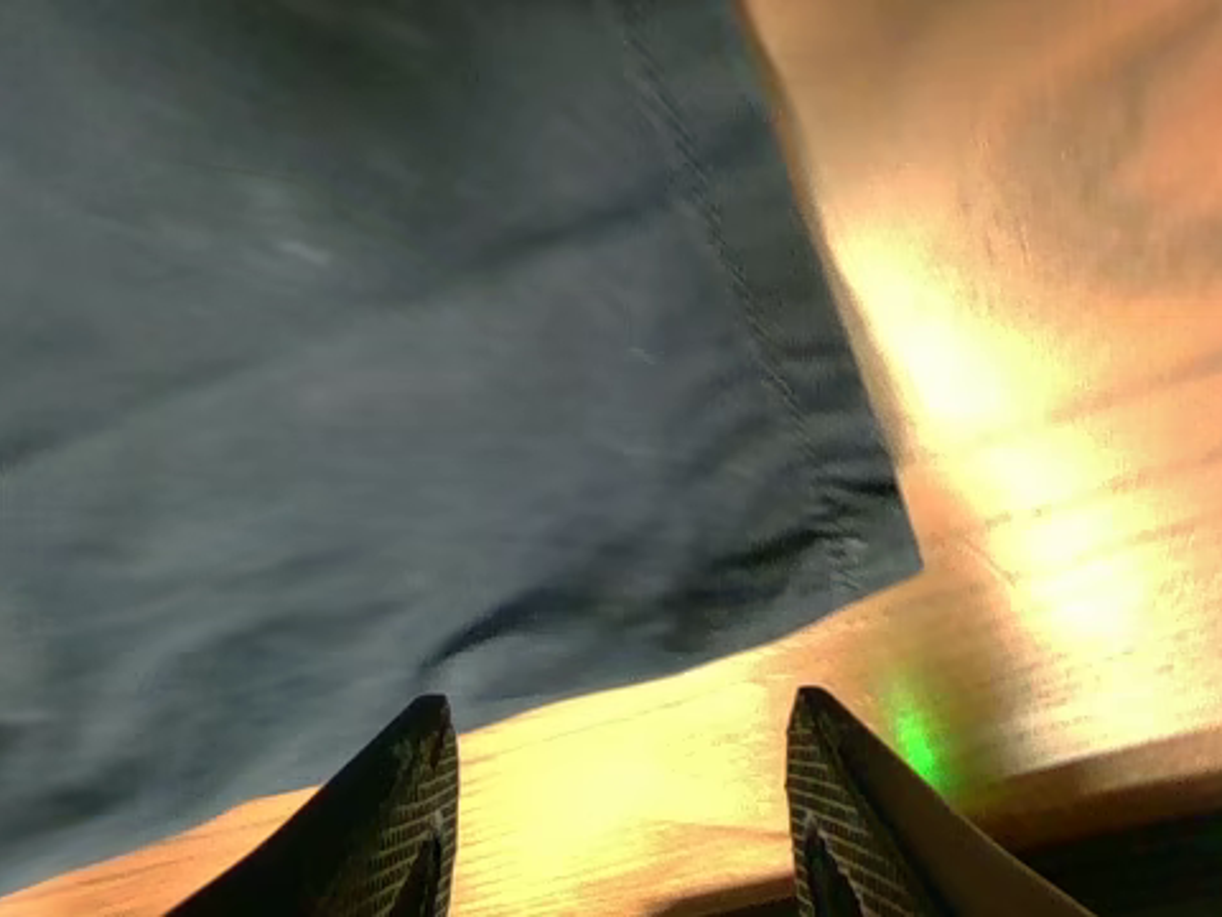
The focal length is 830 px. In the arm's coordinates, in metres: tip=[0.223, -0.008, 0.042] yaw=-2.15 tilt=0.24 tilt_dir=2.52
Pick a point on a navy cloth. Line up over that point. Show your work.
Navy cloth: pixel (337, 398)
Where the gripper would land: (621, 450)
Gap right in the image ~ -0.046 m
Gap up in the image ~ 0.010 m
Image right, in the arm's axes = (cos(yaw), sin(yaw)) = (cos(-2.15), sin(-2.15)) = (-0.547, -0.837)
Image up, in the arm's axes = (-sin(yaw), cos(yaw)) = (0.837, -0.547)
Move = gap right * image right + gap up * image up = -0.046 * (-0.547, -0.837) + 0.010 * (0.837, -0.547) = (0.034, 0.033) m
Target = tip + move = (0.223, -0.008) + (0.034, 0.033) = (0.257, 0.025) m
Length of the move = sqrt(0.034**2 + 0.033**2) = 0.047 m
Already lined up (within 0.02 m)? 0.047 >= 0.02, so no
